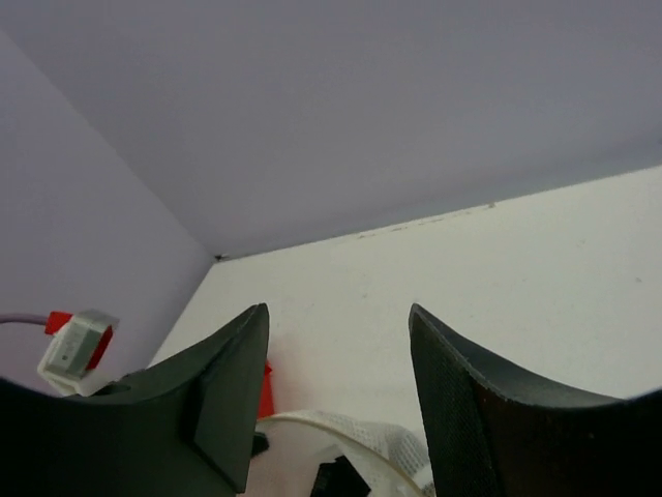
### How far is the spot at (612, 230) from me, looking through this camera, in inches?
It's 19.0 inches away.

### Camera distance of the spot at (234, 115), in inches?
27.9 inches or so.

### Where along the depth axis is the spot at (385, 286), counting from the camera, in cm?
It's about 61.8 centimetres away.

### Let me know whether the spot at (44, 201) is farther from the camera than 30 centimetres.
yes

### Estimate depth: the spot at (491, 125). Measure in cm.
Maybe 58.9 centimetres.

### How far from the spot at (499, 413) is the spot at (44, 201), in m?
Approximately 0.889 metres.

